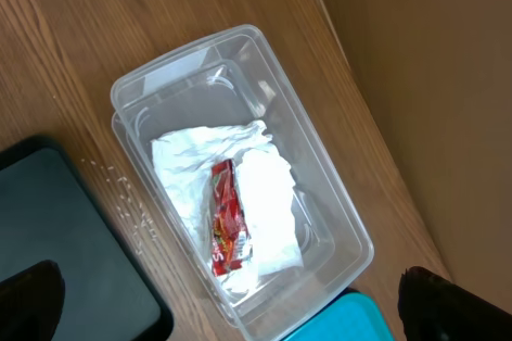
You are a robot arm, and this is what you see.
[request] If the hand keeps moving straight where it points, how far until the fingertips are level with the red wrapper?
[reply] ~261 mm
